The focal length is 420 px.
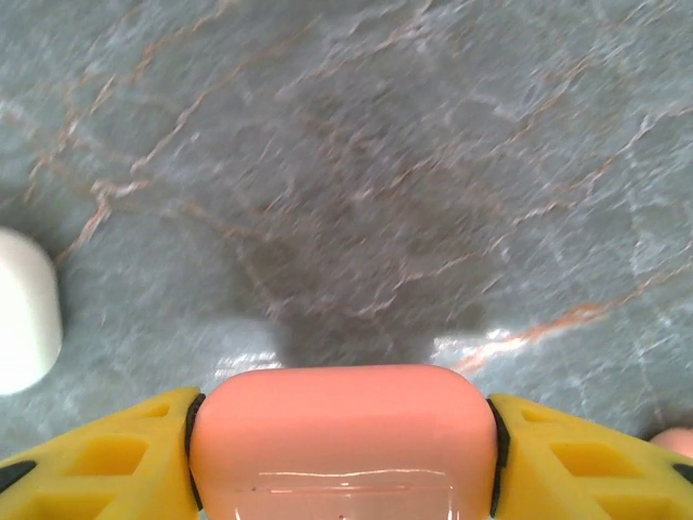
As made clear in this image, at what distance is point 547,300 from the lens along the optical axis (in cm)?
11.4

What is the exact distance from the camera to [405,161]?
0.104 metres

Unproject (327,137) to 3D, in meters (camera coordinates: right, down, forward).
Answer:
(-0.006, -0.029, 0.103)

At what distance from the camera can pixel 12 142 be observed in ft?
0.347

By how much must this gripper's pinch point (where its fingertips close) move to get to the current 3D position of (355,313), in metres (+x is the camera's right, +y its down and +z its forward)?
(0.001, -0.019, 0.023)

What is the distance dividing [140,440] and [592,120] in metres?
0.116

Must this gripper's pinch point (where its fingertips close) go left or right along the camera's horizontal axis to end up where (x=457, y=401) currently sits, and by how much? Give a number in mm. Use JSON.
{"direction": "right", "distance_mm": 19}

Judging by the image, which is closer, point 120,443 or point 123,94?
point 120,443

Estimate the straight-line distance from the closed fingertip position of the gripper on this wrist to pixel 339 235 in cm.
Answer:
4.4

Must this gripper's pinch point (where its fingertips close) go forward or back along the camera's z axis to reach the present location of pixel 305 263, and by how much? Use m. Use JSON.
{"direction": "forward", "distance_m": 0.019}

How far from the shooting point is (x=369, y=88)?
0.327ft

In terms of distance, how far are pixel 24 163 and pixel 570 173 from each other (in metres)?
0.138

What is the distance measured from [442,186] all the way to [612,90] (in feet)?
0.146

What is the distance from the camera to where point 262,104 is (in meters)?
0.101

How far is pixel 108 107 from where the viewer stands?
10.3cm

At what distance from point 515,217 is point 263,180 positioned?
65 mm

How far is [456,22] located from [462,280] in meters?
0.062

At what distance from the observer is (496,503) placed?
81 mm

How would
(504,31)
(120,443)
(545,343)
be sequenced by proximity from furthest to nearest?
(545,343)
(504,31)
(120,443)

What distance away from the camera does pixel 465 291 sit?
0.373 ft

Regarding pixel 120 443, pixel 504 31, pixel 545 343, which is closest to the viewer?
pixel 120 443

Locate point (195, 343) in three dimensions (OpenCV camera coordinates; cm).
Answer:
(-4.4, 2.5, 12.1)

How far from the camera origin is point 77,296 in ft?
0.385

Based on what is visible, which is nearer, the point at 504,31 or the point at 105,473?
the point at 105,473

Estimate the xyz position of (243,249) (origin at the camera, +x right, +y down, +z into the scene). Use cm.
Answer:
(-2.9, -0.2, 11.2)
